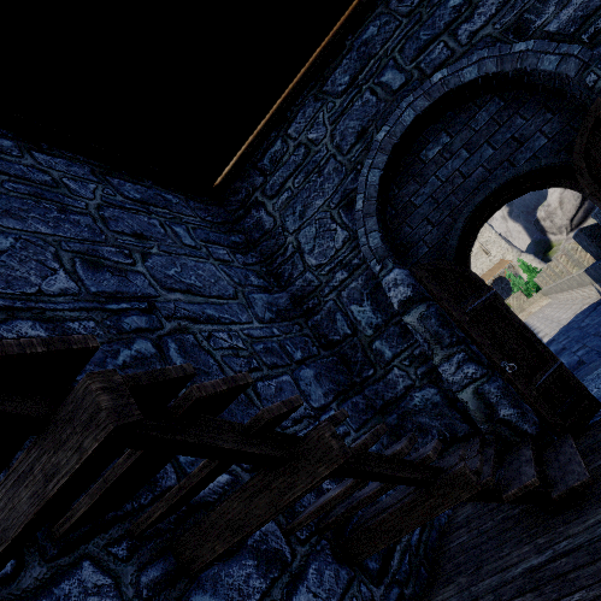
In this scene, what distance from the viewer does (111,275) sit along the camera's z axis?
142 inches

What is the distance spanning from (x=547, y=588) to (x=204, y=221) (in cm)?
553

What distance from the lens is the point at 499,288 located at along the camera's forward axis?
6630 centimetres

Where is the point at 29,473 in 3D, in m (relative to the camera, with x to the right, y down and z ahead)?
(-0.88, 0.57, 1.30)

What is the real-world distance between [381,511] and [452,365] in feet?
6.78

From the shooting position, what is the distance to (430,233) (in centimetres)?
534

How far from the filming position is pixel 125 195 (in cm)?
478

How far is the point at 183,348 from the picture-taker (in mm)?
3561

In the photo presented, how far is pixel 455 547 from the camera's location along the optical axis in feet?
12.4

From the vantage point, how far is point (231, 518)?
2034mm

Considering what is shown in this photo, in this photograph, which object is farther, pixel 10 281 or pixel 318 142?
pixel 318 142

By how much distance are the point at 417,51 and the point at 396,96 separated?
60cm

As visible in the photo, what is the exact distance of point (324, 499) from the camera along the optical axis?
2.77 meters

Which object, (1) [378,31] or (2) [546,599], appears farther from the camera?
(1) [378,31]

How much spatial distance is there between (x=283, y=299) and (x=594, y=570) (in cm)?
439

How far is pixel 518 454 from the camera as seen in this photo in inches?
151

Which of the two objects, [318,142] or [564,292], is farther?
[564,292]

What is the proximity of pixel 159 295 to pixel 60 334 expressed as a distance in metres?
1.15

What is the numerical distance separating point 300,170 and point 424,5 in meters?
2.62

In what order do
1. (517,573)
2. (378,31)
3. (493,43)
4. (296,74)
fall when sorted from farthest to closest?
1. (296,74)
2. (378,31)
3. (493,43)
4. (517,573)

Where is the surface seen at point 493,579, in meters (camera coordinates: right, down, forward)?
(1.50, 2.17, 2.85)

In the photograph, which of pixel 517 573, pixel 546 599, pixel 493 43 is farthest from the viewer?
pixel 493 43

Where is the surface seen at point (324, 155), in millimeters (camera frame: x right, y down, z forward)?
(370, -2126, 5728)
